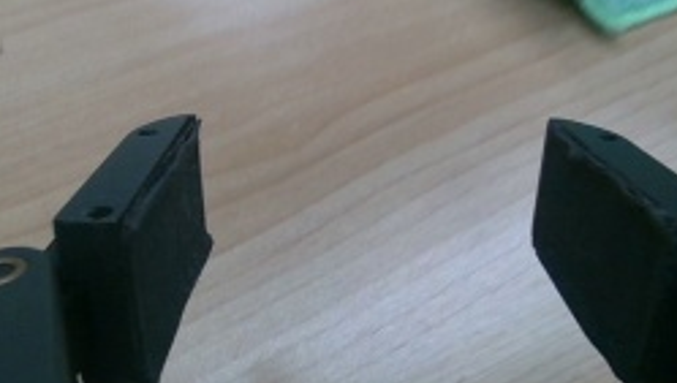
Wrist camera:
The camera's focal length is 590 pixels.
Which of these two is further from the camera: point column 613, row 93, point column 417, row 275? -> point column 613, row 93
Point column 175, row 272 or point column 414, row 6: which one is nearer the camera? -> point column 175, row 272
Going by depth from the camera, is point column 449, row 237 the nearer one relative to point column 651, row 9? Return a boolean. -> true
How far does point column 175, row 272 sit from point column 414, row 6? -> about 15.3cm
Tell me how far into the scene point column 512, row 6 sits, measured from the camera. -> about 21.0cm
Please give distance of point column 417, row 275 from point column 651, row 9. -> about 13.3cm
